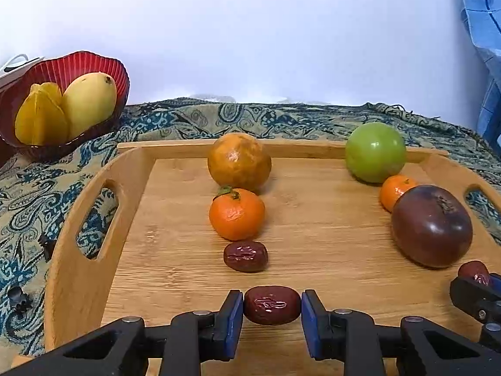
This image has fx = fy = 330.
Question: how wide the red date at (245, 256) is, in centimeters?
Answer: About 2.9 cm

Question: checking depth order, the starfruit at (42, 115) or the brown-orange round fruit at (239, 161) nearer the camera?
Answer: The brown-orange round fruit

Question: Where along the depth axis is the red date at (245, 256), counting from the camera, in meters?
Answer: About 0.203 m

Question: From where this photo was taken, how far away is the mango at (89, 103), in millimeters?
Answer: About 348 mm

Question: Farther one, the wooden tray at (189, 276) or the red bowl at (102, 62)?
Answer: The red bowl

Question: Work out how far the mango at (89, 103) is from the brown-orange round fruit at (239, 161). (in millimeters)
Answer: About 251 mm

